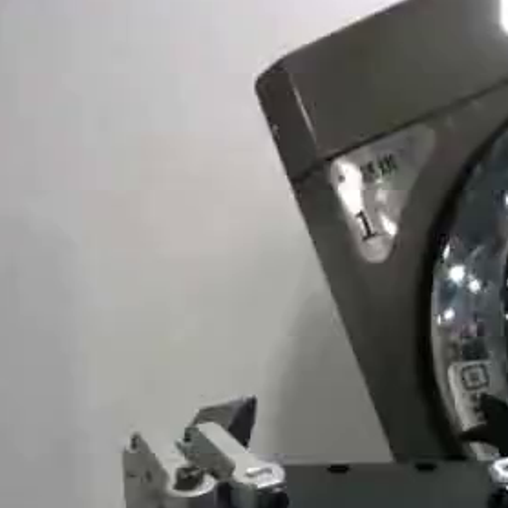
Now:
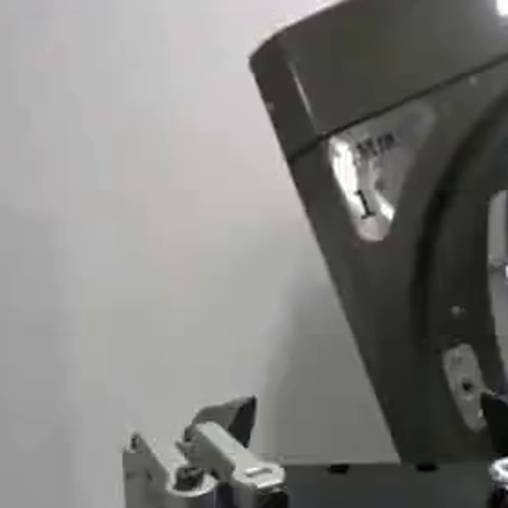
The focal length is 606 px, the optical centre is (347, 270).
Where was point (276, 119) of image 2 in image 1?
[280, 142]
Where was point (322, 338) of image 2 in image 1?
[327, 353]
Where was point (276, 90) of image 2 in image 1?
[280, 114]
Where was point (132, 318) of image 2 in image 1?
[139, 332]
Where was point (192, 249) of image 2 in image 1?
[199, 263]
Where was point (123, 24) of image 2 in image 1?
[133, 42]
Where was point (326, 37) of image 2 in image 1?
[330, 61]
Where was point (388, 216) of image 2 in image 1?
[391, 237]
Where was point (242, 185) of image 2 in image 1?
[248, 200]
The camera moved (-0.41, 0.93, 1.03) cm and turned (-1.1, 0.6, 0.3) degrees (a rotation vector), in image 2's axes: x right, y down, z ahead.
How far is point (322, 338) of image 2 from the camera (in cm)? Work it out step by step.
In image 1: (327, 353)
Lens distortion: small
With the camera's turn undone = (327, 353) rotated by (1.1, -0.6, -0.3) degrees = (321, 341)
Disparity in y = 341 − 338 = 3 px, too small to triangulate
Depth ≈ 141.3 cm
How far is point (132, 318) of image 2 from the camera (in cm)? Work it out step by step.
In image 1: (139, 332)
Lens distortion: small
With the camera's turn undone = (139, 332) rotated by (1.1, -0.6, -0.3) degrees = (133, 322)
Disparity in y = 322 − 318 = 4 px, too small to triangulate
Depth ≈ 145.7 cm
